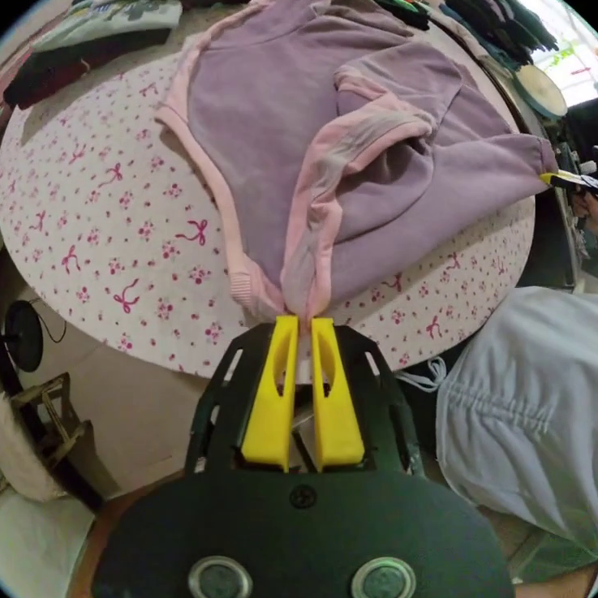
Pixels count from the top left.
Prompt: distance camera pixel (x=458, y=257)
No need to be exact. Say it as you would aloud.
Response: twenty-seven centimetres

Prompt: distance camera pixel (x=479, y=358)
No need to be exact. Say it as you would aloud.
Response: twenty-five centimetres

Prompt: distance camera pixel (x=159, y=228)
No need to be exact. Say it as you would aloud.
Response: nineteen centimetres

Prompt: distance camera pixel (x=239, y=146)
No need to be exact. Say it as you would aloud.
Response: twenty centimetres

Prompt: distance camera pixel (x=136, y=296)
No need to be exact. Say it as you would aloud.
Response: eighteen centimetres

Prompt: distance camera pixel (x=457, y=247)
No need to be exact. Say it as you would aloud.
Response: twenty-seven centimetres

Prompt: Depth reading at pixel (x=105, y=264)? No need to be exact. Say it as you would aloud.
Response: seventeen centimetres

